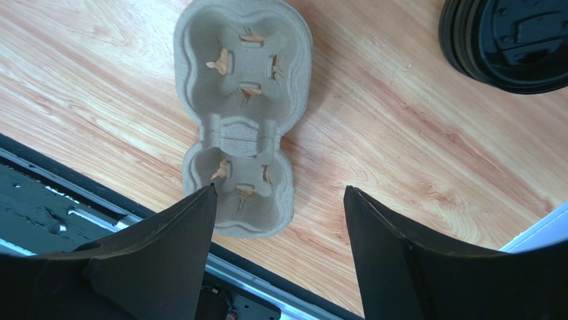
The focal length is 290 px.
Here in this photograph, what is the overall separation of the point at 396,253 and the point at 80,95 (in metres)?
0.320

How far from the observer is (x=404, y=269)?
7.7 centimetres

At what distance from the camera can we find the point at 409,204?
31.3cm

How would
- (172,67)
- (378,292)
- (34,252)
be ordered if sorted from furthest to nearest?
(34,252)
(172,67)
(378,292)

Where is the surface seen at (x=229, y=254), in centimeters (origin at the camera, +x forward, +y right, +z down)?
(36.6, -7.0, 12.1)

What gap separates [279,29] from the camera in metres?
0.204

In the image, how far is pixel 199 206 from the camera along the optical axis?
120 millimetres

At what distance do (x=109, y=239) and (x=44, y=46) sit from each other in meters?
0.280

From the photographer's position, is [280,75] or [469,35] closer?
[469,35]

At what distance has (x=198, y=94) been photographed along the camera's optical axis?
22.3cm

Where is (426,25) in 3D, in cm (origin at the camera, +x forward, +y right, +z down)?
(23.5, 11.7, -11.1)

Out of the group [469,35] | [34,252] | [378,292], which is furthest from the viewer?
[34,252]

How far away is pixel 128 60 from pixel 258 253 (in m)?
0.257

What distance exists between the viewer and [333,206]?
32.1 centimetres

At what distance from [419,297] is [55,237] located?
441 mm

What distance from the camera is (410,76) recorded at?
0.832 feet

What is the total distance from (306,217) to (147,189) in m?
0.185

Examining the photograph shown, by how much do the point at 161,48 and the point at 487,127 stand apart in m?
0.311

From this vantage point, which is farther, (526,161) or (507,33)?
(526,161)

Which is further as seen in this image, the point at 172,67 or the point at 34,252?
the point at 34,252

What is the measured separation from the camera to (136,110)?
0.284m

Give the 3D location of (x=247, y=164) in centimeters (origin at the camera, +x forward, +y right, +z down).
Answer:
(26.9, -3.4, 0.4)

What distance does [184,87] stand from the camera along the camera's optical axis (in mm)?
215
